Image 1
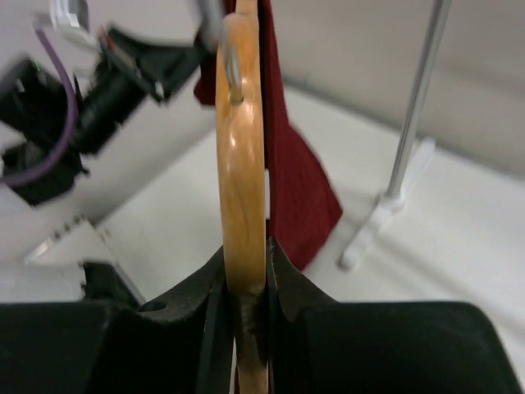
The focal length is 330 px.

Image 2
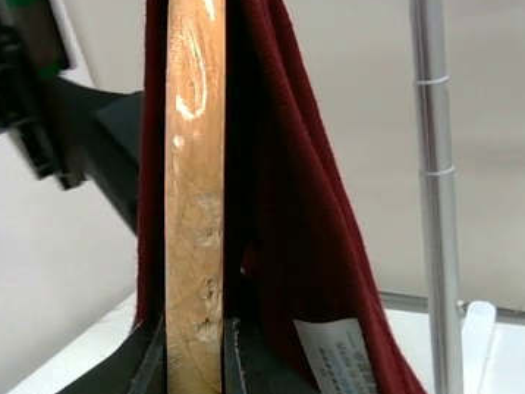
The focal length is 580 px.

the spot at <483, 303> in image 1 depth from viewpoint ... 55.3 cm
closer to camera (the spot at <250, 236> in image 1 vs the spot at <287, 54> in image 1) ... The spot at <250, 236> in image 1
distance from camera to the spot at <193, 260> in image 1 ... 72.7 cm
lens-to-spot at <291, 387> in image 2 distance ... 9.1 cm
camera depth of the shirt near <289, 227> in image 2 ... 14.0 cm
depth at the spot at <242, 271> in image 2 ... 14.6 cm
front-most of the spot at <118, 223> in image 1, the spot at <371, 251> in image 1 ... The spot at <371, 251> in image 1
